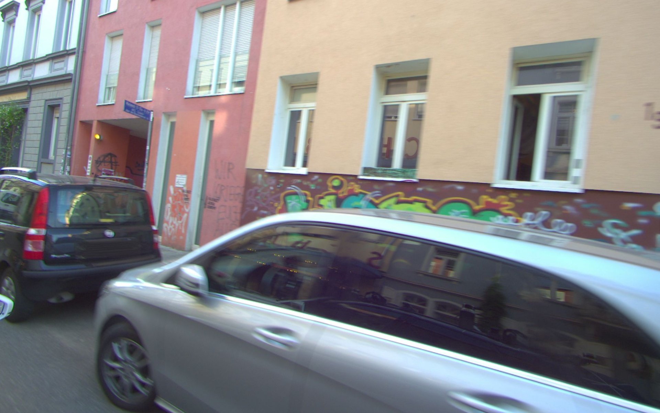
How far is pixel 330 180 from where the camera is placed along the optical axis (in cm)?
591

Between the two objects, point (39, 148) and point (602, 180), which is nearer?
point (602, 180)

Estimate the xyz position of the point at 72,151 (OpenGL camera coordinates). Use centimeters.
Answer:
(-843, 200, -1105)

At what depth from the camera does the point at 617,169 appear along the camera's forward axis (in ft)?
13.0

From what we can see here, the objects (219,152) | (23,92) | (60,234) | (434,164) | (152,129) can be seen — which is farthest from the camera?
(23,92)

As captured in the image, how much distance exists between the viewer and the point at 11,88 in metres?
13.6

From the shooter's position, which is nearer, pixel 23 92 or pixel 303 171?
pixel 303 171

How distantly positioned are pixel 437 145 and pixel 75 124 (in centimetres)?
1170

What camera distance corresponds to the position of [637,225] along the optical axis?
386 centimetres

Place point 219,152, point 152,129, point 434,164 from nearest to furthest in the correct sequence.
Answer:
point 434,164
point 219,152
point 152,129

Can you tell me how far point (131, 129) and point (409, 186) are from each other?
9949 mm

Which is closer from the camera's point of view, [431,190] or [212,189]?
[431,190]

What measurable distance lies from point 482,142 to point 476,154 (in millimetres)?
173

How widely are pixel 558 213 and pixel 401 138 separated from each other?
2510 millimetres

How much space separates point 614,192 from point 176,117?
8.93m

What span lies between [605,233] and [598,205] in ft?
1.06

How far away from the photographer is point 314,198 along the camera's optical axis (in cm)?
604

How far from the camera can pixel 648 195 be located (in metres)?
3.82

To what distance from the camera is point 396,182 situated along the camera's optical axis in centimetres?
530

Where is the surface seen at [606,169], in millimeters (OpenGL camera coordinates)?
(3257, 529, -4012)

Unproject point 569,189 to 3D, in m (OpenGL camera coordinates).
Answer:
(3.12, 0.33, -4.45)

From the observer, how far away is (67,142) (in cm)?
1110

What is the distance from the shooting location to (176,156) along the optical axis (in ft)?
27.4
